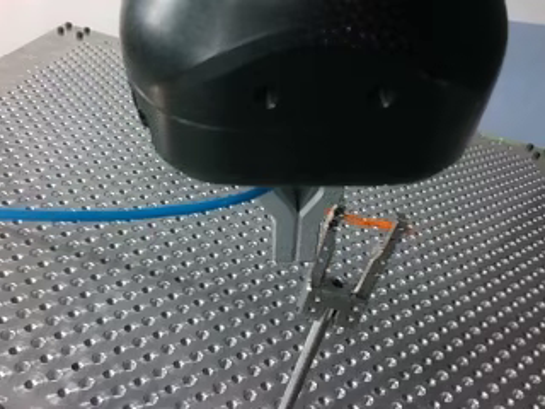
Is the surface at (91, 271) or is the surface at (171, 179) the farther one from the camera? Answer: the surface at (171, 179)
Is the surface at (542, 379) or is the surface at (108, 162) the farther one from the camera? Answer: the surface at (108, 162)
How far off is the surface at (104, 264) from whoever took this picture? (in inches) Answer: 15.7in
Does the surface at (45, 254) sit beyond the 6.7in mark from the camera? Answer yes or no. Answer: yes
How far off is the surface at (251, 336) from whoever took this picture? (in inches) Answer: 14.8in
